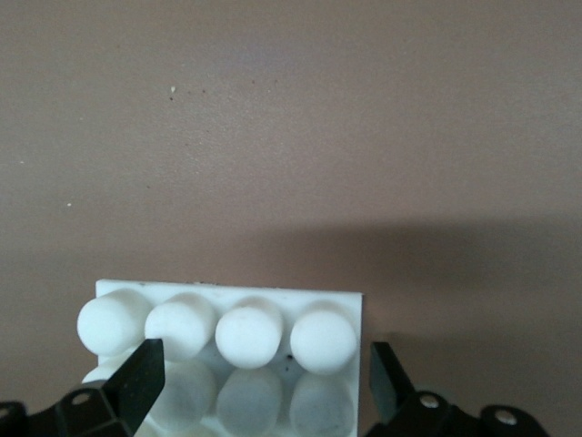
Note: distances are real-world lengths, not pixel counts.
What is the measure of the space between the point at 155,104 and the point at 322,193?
90mm

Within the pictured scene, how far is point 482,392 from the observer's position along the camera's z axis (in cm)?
15.7

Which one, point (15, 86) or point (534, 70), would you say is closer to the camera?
point (534, 70)

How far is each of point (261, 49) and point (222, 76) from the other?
0.02 meters

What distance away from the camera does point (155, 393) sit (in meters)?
0.14

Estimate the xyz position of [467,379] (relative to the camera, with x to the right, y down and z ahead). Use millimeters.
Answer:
(79, 72, 157)

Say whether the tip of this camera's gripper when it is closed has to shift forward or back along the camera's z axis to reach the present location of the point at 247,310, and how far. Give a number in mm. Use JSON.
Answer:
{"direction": "back", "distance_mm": 19}

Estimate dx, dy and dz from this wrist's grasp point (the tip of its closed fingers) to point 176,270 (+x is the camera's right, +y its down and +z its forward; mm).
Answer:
(-46, -35, 7)

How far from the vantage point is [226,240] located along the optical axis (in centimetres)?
16.7

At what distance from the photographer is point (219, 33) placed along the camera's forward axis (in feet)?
0.53

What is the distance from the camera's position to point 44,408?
18.4 cm

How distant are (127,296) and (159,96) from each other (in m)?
0.10

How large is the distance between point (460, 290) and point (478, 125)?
72mm

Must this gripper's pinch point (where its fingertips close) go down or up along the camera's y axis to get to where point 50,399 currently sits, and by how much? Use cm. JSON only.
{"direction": "down", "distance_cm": 3.5}

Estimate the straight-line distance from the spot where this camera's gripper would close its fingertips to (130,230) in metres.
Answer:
0.09

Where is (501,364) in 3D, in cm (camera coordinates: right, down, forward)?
(9.3, 6.4, 15.5)

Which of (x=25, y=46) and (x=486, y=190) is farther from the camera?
(x=25, y=46)

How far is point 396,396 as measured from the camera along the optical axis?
0.11 metres

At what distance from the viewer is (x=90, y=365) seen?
18.0cm

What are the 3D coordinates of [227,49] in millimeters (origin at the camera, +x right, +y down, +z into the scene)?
(-30, -78, 161)

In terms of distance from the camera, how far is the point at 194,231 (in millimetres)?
168

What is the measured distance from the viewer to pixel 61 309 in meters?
0.18

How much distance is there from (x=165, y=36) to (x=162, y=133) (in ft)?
0.15

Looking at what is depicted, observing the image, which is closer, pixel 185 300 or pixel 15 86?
pixel 185 300

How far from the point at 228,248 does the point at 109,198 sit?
0.213 feet
